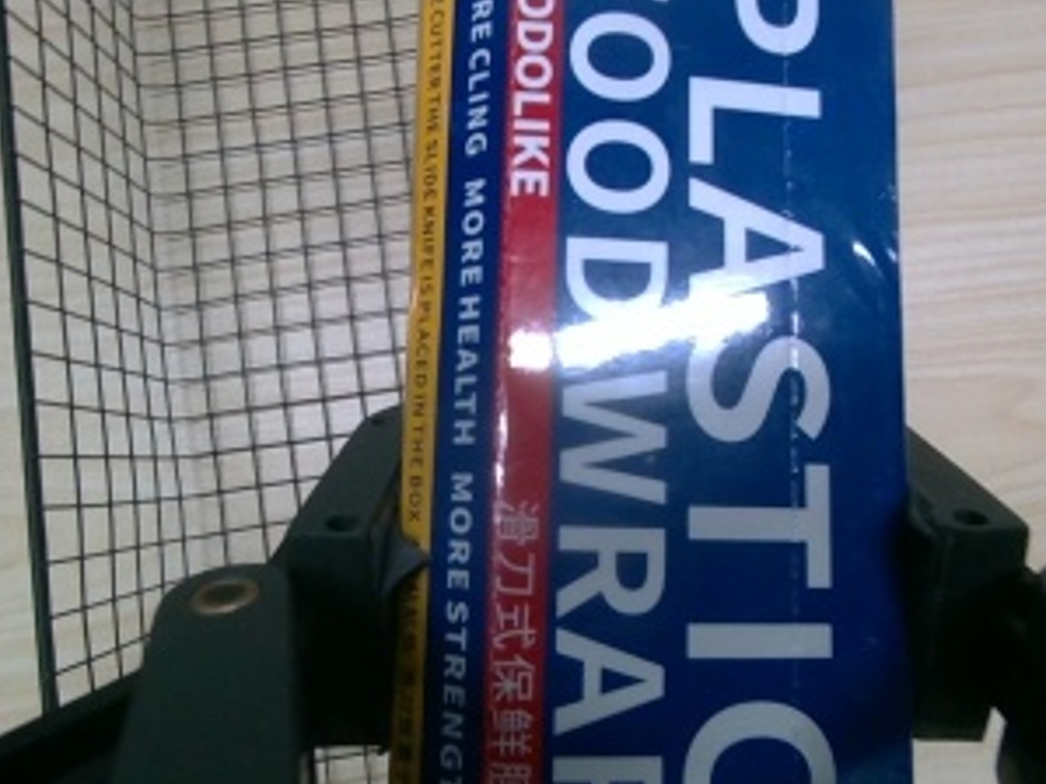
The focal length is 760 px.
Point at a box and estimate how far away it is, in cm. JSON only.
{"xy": [655, 680], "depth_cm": 7.3}
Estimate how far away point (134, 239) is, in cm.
26.1
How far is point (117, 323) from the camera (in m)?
0.255
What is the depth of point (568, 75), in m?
0.079
